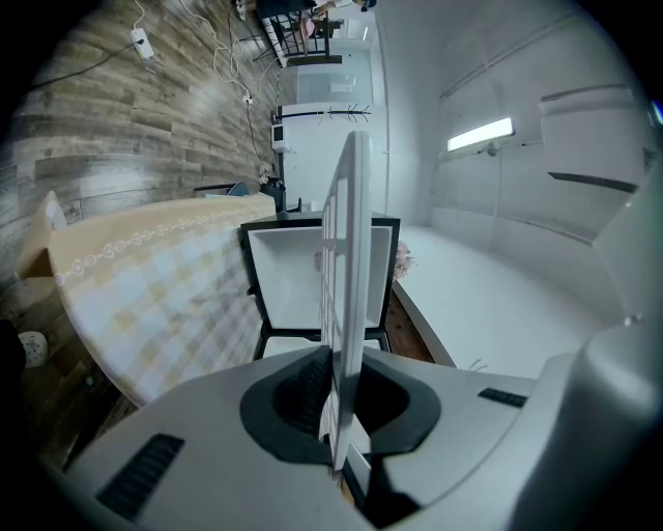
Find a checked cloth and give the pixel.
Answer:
(154, 280)

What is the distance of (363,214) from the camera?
6.1 centimetres

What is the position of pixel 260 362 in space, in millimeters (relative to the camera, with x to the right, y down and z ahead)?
(-40, 53, 74)

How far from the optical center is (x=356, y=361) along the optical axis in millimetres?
71

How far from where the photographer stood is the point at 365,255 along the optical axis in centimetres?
6.4

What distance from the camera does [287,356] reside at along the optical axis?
8.2cm

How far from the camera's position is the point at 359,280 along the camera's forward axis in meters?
0.066

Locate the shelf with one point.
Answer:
(348,259)

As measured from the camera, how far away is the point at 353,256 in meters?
0.064

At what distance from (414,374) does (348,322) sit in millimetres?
40

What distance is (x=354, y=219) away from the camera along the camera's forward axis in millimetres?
62

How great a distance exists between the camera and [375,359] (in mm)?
76

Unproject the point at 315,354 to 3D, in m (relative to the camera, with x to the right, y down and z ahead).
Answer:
(-0.011, 0.054, 0.088)

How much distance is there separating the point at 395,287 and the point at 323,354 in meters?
0.860
